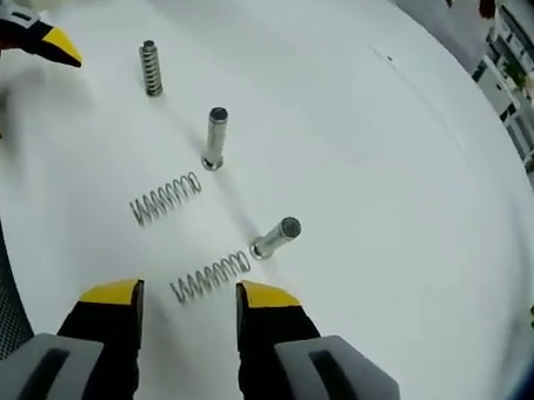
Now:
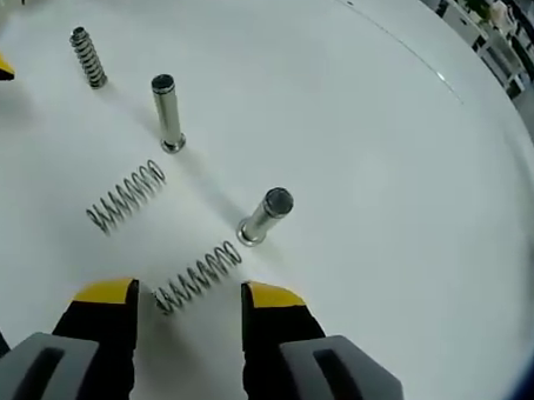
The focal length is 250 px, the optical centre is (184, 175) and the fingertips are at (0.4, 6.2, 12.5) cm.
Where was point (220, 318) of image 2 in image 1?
[221, 316]
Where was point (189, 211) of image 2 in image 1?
[216, 221]
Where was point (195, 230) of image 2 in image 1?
[218, 237]
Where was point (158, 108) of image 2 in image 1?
[209, 134]
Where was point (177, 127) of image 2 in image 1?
[219, 150]
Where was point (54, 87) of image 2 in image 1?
[112, 85]
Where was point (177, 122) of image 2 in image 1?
[220, 146]
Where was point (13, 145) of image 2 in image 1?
[64, 128]
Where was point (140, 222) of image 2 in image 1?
[173, 222]
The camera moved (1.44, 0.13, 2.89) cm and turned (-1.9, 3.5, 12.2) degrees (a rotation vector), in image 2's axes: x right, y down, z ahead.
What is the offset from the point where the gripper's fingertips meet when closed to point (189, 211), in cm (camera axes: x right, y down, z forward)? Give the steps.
In image 1: (216, 221)
Lens distortion: small
With the camera's turn undone = (216, 221) rotated by (1.9, -3.5, -12.2) degrees = (209, 206)
Shift in x = 209 − 189 = 20 px
Pixels from centre = 209 − 184 = 25 px
Depth = (focal length × move right − pixels from centre × move ahead) ÷ shift = (250 × 1.44 − 25 × 2.89) ÷ 20 = (360 − 72.25) ÷ 20 = 287.75 ÷ 20 = 14.4 cm
Right of the camera = (x − centre x) × depth ÷ focal length = (189 − 184) × 14.4 ÷ 250 = 0.3 cm
Down from the camera = (y − centre y) × depth ÷ focal length = (211 − 175) × 14.4 ÷ 250 = 2.1 cm
From the fingertips = (right, down, depth) − fingertips = (0.3, 2.1, 14.4) − (0.4, 6.2, 12.5) = (-0.1, -4.1, 1.9) cm
Is that point where the fingertips would close? no
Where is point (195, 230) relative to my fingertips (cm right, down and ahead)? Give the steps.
In image 1: (218, 237)
Lens distortion: small
With the camera's turn undone = (218, 237) rotated by (1.9, -3.5, -12.2) degrees = (214, 221)
Shift in x = 214 − 195 = 19 px
Pixels from centre = 214 − 184 = 30 px
Depth = (focal length × move right − pixels from centre × move ahead) ÷ shift = (250 × 1.44 − 30 × 2.89) ÷ 19 = (360 − 86.7) ÷ 19 = 273.3 ÷ 19 = 14.4 cm
Right of the camera = (x − centre x) × depth ÷ focal length = (195 − 184) × 14.4 ÷ 250 = 0.6 cm
Down from the camera = (y − centre y) × depth ÷ focal length = (230 − 175) × 14.4 ÷ 250 = 3.2 cm
From the fingertips = (right, down, depth) − fingertips = (0.6, 3.2, 14.4) − (0.4, 6.2, 12.5) = (0.2, -3.0, 1.9) cm
Is that point where the fingertips would close? no
